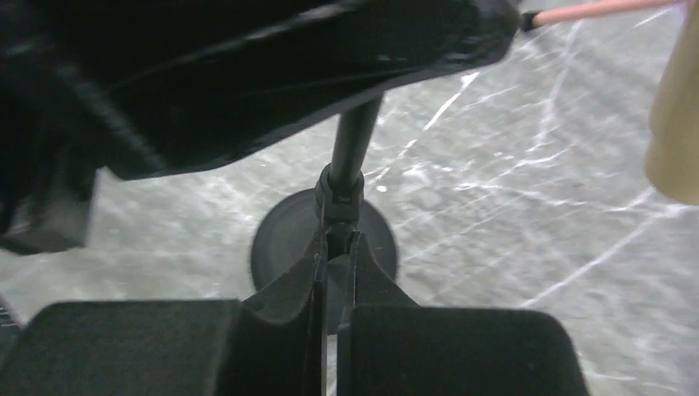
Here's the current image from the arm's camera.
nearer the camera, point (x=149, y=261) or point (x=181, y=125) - point (x=181, y=125)
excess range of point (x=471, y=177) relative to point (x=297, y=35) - 26.7 cm
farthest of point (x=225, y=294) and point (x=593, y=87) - point (x=593, y=87)
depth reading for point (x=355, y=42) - 6.9 cm
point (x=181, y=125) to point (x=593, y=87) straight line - 45.0 cm
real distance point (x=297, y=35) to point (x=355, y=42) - 1.2 cm
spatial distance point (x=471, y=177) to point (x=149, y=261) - 27.9 cm
